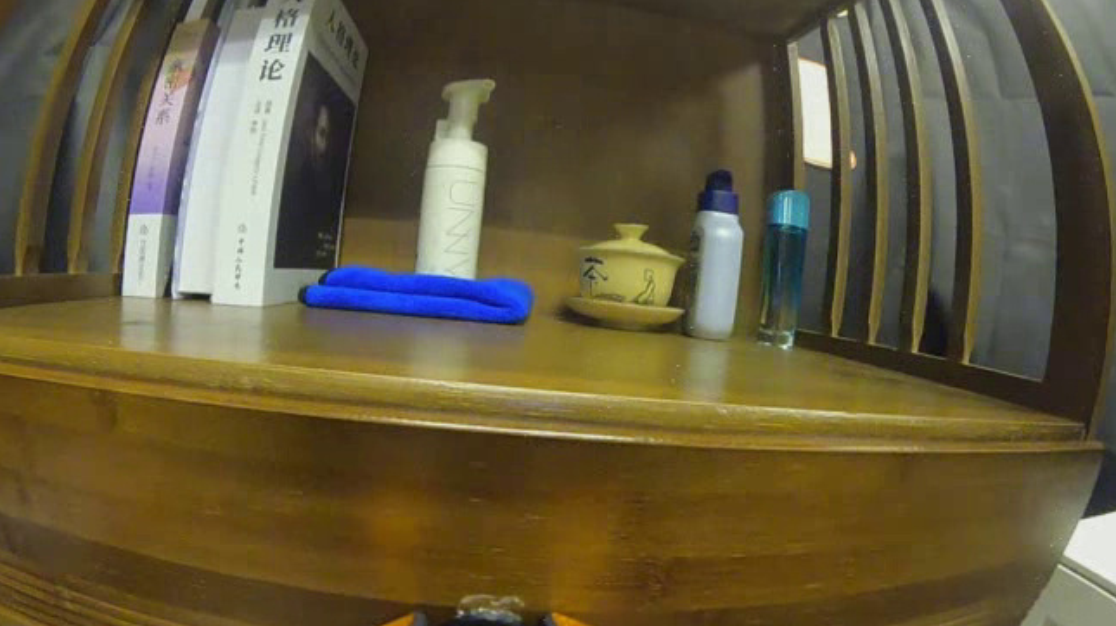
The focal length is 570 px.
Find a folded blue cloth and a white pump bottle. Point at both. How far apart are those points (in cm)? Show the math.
Folded blue cloth: pixel (417, 296), depth ≈ 34.0 cm
White pump bottle: pixel (454, 184), depth ≈ 36.7 cm
Difference across the image ≈ 9.9 cm
Depth difference = 36.7 − 34.0 = 2.7 cm
Distance = √(difference across the image² + depth difference²) = √(9.9² + 2.7²) = 10.3 cm
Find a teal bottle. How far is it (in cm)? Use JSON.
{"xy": [782, 265], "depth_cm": 39.8}
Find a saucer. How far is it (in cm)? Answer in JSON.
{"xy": [627, 315], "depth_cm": 37.9}
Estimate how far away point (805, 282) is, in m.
0.429
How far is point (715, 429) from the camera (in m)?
0.136
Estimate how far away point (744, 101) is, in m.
0.439
